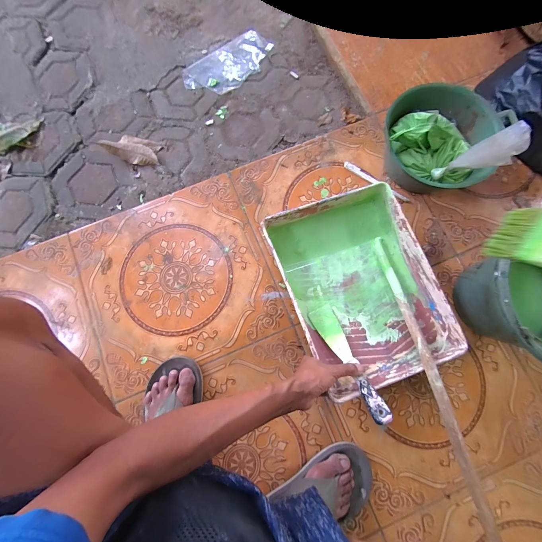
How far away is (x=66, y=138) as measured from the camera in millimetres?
649

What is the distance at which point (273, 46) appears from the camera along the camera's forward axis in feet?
2.246

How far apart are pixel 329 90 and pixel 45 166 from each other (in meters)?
0.786

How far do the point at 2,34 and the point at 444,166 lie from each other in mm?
1258

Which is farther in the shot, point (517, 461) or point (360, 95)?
point (360, 95)

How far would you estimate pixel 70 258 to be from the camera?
22.26 inches

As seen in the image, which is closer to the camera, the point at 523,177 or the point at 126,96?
the point at 523,177

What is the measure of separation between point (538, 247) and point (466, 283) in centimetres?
25.5

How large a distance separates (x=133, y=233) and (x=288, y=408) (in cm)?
50.3

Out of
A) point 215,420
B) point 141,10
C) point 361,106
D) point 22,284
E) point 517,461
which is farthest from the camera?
point 141,10

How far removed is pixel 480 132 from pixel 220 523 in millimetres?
792

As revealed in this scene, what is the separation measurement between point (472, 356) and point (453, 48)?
31.95 inches

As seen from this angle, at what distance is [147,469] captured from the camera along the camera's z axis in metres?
0.231

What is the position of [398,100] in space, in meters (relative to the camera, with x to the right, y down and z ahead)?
(0.271, -0.361, 0.516)

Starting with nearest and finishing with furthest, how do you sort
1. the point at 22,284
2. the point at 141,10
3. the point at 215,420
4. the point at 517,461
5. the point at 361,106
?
the point at 215,420 → the point at 517,461 → the point at 22,284 → the point at 361,106 → the point at 141,10

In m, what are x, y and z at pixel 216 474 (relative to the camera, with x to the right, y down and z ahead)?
(-0.068, 0.253, 0.303)

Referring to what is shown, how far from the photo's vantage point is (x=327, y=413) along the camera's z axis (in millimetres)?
496

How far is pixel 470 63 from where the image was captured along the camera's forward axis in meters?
0.666

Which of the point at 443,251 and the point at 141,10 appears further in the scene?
the point at 141,10

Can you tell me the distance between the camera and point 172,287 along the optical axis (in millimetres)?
547

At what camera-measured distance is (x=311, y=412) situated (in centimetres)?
49.8

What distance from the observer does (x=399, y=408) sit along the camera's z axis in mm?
496

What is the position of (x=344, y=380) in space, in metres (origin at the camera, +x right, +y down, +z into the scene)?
(0.129, 0.191, 0.425)
